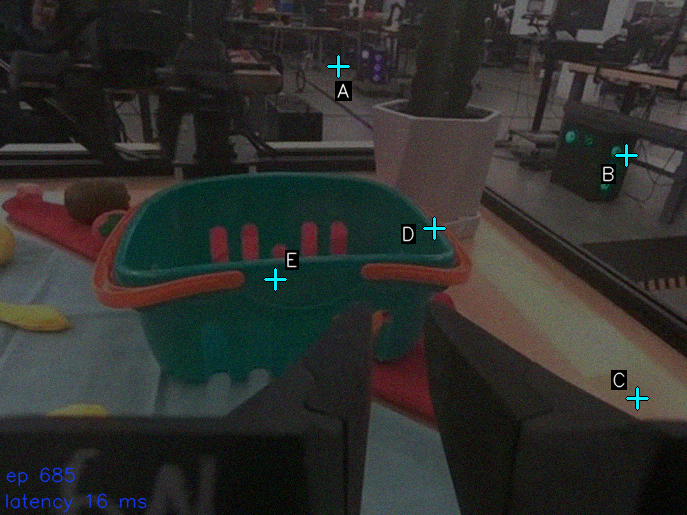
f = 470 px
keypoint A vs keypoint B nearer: Keypoint B.
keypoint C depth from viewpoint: 322 millimetres.
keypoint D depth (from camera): 340 millimetres.
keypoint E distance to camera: 266 millimetres.
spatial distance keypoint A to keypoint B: 2745 millimetres.
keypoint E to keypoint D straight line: 134 millimetres.
